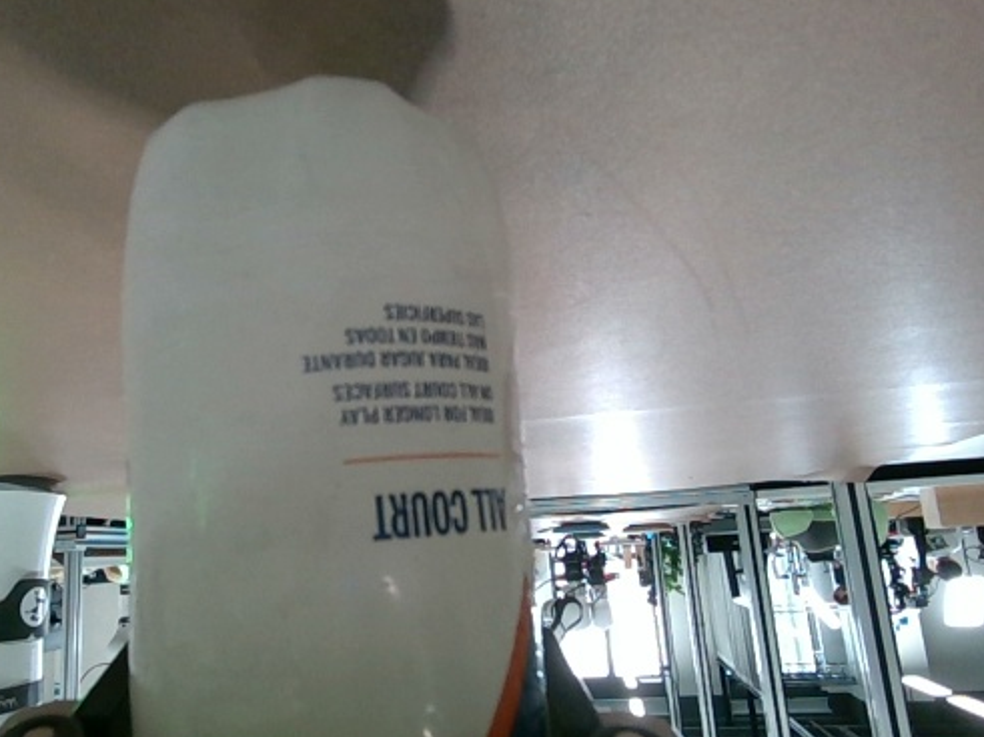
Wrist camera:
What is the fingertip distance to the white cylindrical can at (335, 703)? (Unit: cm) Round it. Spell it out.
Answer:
Seven centimetres
